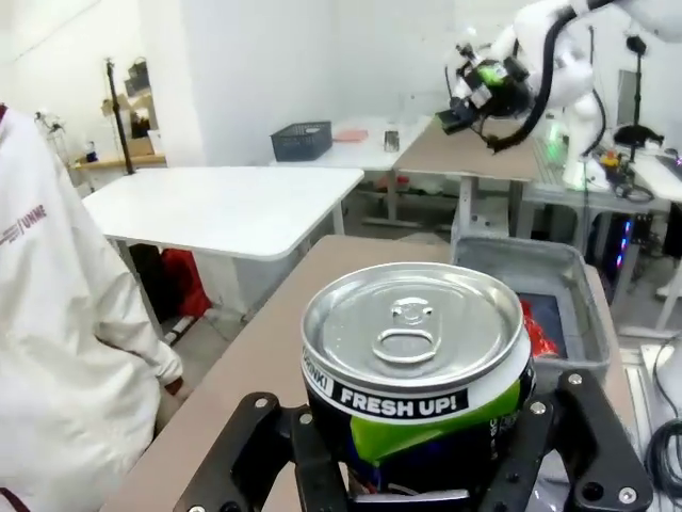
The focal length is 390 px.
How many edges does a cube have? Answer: Twelve edges
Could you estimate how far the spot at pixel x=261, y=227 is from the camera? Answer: ~0.96 metres.
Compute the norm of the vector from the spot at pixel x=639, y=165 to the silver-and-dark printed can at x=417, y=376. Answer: ~1.98 metres.
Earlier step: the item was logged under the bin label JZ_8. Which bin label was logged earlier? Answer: The bin label logged earlier was JZ_8.
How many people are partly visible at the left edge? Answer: One person
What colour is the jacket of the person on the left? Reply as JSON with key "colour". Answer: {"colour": "white"}
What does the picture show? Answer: A black gripper holds a drink can above a brown table in a white-walled workspace, with a person in a white jacket on the left and a robot arm in the background.
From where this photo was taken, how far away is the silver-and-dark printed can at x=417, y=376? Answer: ~0.09 metres.
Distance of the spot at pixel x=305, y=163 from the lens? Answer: ~1.71 metres.
